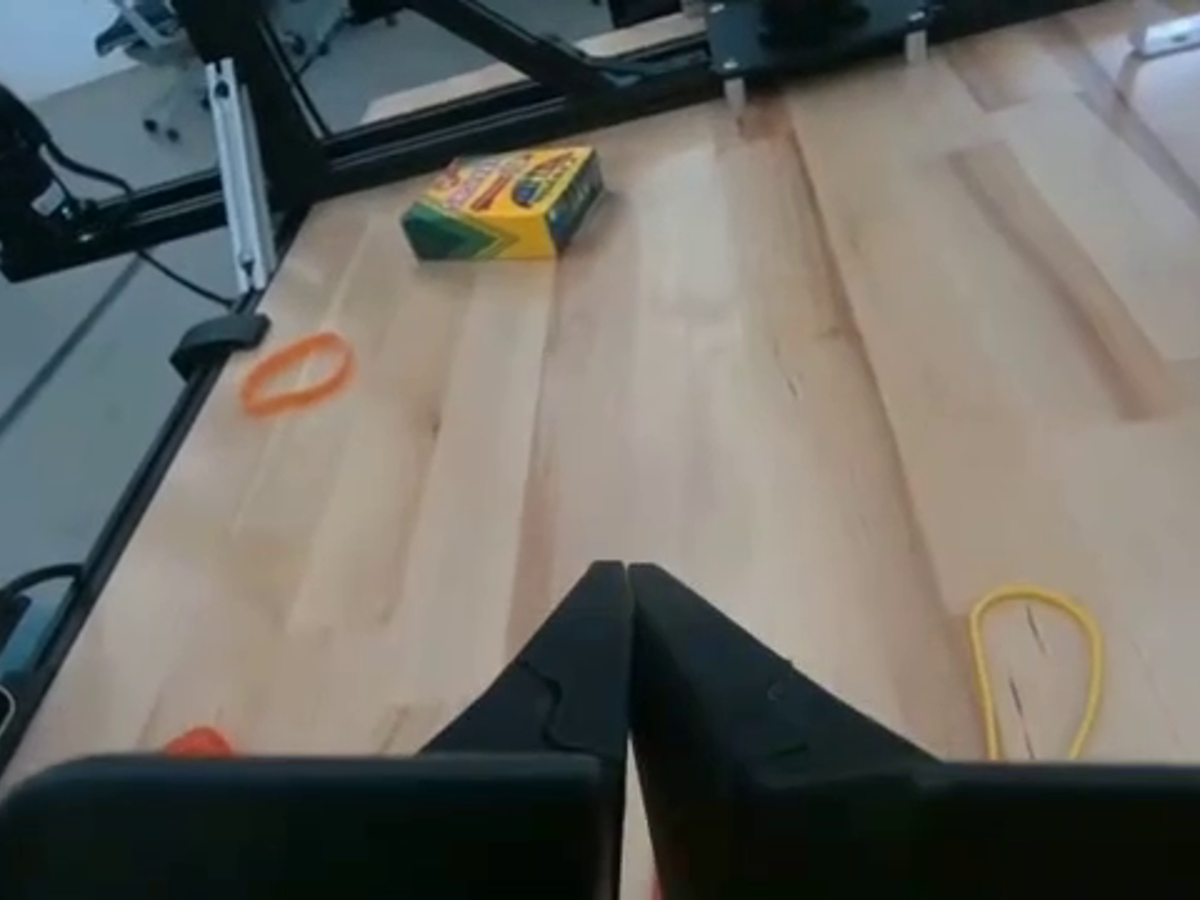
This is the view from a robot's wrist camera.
Operator: Give your best guess for how wide the yellow-and-green crayon box is.
Robot: 10.4 centimetres
Operator: Give me the depth of the yellow-and-green crayon box.
Robot: 44.1 centimetres
